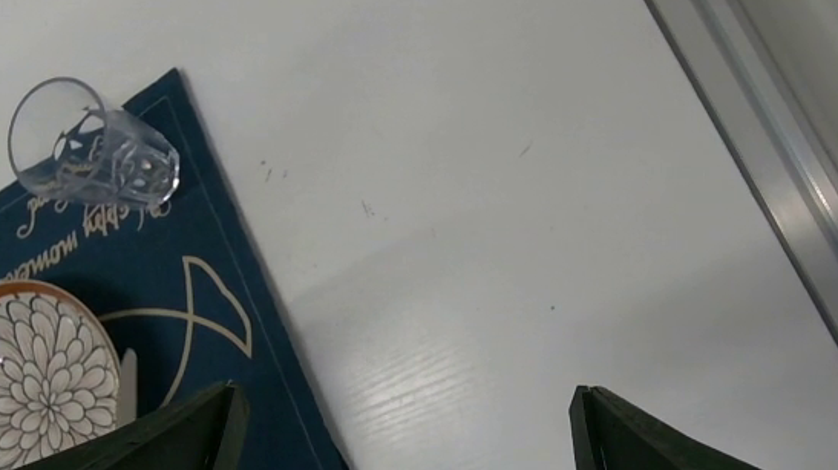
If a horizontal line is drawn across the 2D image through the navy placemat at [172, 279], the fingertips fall below it.
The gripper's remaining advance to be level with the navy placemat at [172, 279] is 254 mm.
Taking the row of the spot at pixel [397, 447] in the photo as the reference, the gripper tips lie above it.
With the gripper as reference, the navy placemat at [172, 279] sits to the left.
